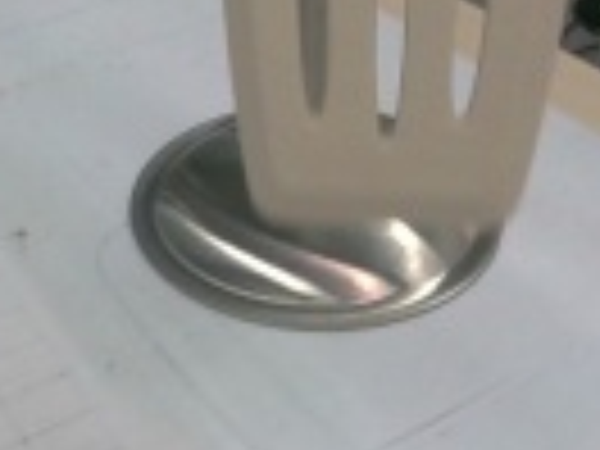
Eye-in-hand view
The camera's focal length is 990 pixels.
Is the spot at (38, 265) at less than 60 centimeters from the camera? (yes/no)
Yes.
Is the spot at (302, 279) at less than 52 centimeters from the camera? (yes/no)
Yes.
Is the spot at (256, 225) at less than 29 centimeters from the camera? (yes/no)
No.
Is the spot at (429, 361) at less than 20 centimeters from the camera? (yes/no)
No.
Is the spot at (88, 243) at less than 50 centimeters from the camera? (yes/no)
Yes.
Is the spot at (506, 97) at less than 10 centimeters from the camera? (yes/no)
No.
